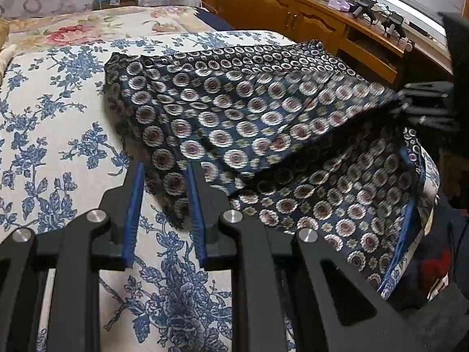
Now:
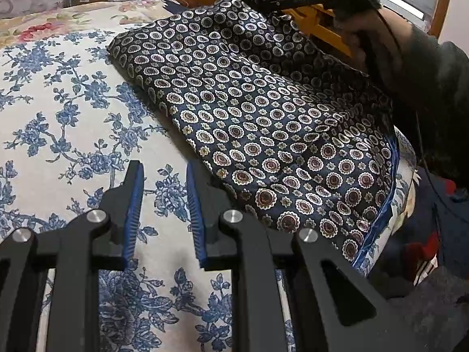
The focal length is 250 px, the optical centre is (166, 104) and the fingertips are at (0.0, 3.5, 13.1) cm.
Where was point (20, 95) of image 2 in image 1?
[71, 102]
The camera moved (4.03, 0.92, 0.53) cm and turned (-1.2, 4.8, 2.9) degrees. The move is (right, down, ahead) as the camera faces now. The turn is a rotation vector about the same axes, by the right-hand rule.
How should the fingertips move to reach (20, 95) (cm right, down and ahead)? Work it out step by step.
In image 1: (71, 102)
Lens distortion: too large to triangulate
Depth: about 25.8 cm
Right of the camera: about -17.2 cm
Down from the camera: about -1.1 cm
Offset = (right, down, depth) - fingertips = (-17.2, -1.1, 25.8) - (0.0, 3.5, 13.1) = (-17.2, -4.6, 12.7) cm
Between the fingers? no
